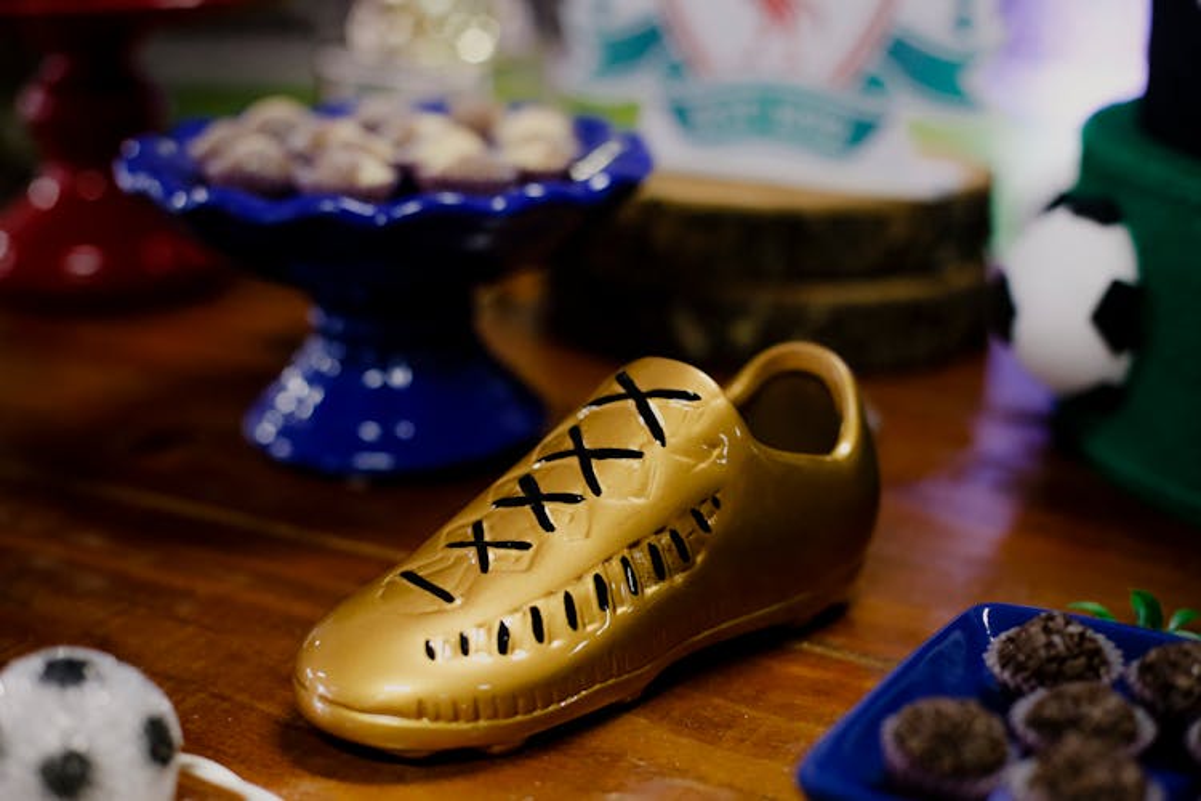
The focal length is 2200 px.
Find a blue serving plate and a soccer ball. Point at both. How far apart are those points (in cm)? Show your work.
Blue serving plate: at (389, 300), depth ≈ 78.0 cm
Soccer ball: at (1073, 297), depth ≈ 77.3 cm
Gap across the image ≈ 24.1 cm
Depth gap = 78.0 - 77.3 = 0.7 cm
Distance = √(gap across the image² + depth gap²) = √(24.1² + 0.7²) = 24.1 cm
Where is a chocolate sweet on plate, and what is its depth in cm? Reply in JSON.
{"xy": [1051, 654], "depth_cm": 59.4}
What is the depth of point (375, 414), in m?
0.793
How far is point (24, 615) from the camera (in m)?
0.693
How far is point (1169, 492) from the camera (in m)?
0.769
